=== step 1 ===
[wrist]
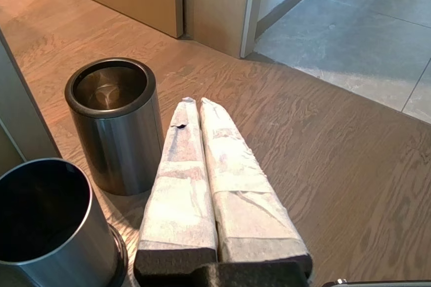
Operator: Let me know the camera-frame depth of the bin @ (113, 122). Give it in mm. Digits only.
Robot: 687
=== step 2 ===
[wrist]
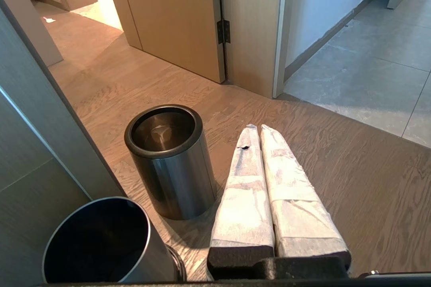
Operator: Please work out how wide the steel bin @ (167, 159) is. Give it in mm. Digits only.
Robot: 195
